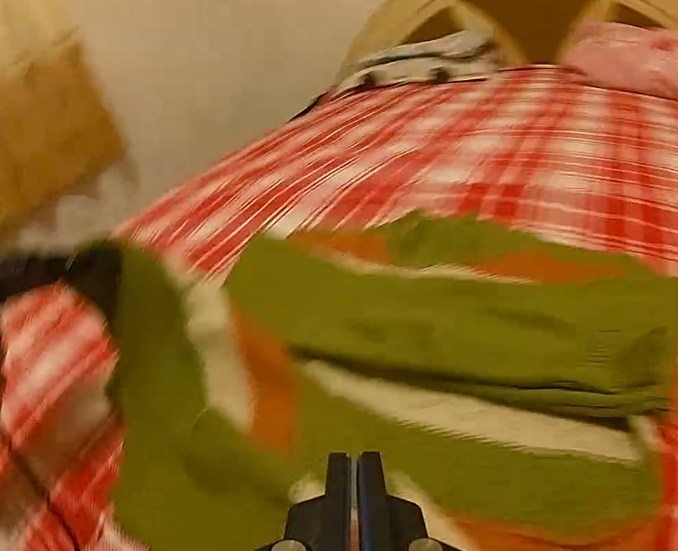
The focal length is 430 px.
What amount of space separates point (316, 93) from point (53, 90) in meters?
1.269

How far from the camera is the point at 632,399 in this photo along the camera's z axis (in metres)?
0.177

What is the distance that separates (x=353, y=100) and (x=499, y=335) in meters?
1.267

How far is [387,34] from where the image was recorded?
5.551ft

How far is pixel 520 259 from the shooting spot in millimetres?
337

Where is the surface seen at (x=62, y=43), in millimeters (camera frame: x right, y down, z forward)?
(-1061, -972, 1245)

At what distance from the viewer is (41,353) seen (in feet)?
1.541

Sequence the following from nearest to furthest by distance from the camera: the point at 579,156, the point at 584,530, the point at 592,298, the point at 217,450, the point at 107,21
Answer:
the point at 584,530 < the point at 217,450 < the point at 592,298 < the point at 579,156 < the point at 107,21

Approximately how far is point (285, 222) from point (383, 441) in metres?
0.388

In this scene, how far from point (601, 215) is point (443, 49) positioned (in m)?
1.212

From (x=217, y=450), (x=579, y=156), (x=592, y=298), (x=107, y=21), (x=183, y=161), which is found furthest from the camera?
(x=183, y=161)

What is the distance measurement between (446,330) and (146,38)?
1989 millimetres

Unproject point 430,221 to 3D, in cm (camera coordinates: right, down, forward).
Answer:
(9.1, -5.6, 42.4)

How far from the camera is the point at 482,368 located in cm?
22.9

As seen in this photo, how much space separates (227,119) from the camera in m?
2.046

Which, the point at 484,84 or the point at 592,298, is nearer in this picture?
the point at 592,298

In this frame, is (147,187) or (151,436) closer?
(151,436)

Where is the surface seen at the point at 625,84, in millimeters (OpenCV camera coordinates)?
(778, -578, 920)

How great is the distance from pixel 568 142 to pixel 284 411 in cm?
60.7

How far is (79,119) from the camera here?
138.5cm

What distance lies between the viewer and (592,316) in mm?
248

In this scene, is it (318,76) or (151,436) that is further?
(318,76)

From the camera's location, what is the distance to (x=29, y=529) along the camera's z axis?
233 millimetres
